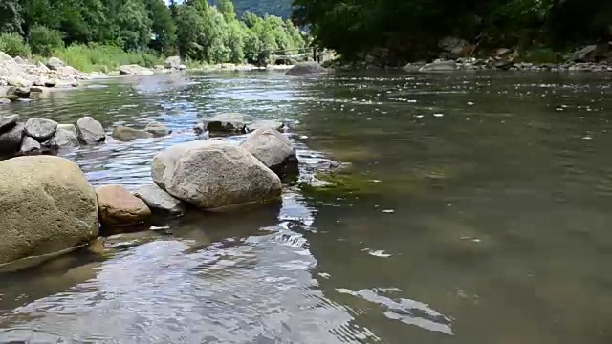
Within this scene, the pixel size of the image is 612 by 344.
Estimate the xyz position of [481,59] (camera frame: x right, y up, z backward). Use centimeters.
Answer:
(893, 572, -2922)

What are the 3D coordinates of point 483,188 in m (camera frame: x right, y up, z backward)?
(1.50, -0.14, -4.86)

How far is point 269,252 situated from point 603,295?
1.88 m

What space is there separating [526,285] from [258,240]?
1.74 metres

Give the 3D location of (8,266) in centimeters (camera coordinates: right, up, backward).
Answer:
(-184, -58, -354)

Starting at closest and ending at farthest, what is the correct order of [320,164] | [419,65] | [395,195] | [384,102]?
1. [395,195]
2. [320,164]
3. [384,102]
4. [419,65]

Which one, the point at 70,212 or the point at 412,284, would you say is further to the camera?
the point at 70,212

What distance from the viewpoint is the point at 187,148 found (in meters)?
4.93

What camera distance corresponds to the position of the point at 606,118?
342 inches

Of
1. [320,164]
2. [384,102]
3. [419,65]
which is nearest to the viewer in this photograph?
[320,164]

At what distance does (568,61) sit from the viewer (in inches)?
923

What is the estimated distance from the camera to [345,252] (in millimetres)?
3545

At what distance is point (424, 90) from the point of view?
15617mm

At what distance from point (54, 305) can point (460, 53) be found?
32495 mm

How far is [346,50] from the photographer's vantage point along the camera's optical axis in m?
41.7

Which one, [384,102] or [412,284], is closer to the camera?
[412,284]

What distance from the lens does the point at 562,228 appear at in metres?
3.77

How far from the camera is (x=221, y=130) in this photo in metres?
8.90

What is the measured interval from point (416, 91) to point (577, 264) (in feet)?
41.3

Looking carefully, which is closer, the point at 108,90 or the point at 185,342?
the point at 185,342

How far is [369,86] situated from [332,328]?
16.0m

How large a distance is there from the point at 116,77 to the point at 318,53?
34.4 metres

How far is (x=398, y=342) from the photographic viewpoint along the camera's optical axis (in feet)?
8.08
